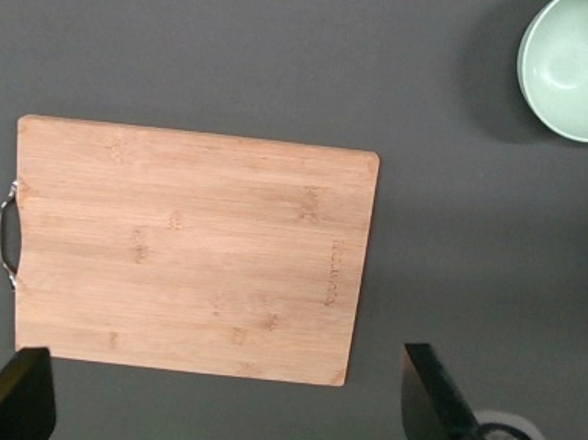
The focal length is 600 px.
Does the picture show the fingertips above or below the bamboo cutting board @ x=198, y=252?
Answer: Below
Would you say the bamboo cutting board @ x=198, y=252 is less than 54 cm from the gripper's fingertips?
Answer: Yes
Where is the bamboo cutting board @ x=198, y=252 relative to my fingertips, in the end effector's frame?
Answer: Left 5.5 cm, then down 6.2 cm, then forward 39.7 cm
